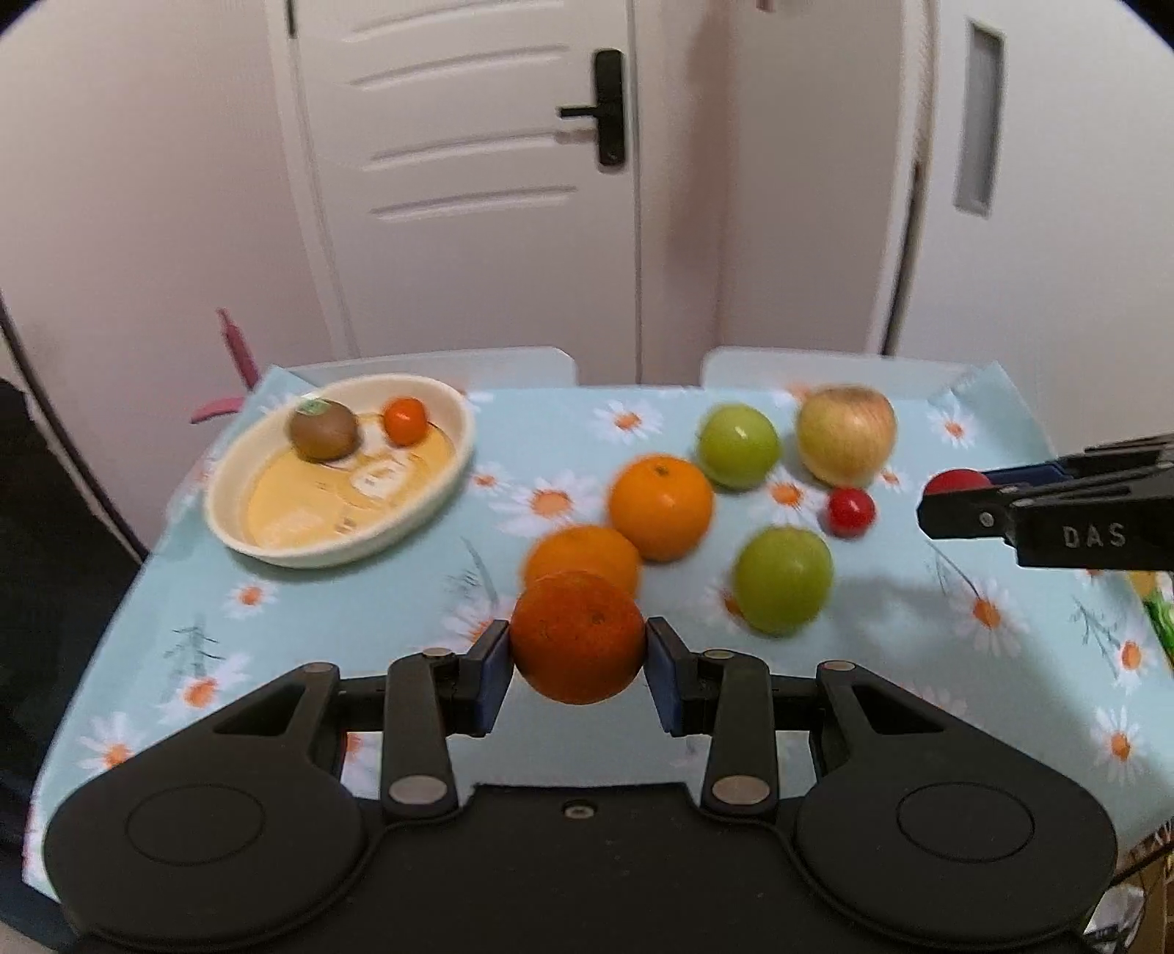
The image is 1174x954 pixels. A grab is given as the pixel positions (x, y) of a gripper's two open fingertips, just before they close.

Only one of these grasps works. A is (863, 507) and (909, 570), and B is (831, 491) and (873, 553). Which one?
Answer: B

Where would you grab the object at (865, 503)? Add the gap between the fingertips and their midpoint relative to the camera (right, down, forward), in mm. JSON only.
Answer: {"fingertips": [[793, 506], [897, 523]], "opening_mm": 72, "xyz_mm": [169, 4, 320]}

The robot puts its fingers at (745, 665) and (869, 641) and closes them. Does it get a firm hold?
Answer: No

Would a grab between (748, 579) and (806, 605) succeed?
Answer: No

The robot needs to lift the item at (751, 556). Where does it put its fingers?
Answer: [[712, 569], [842, 614]]

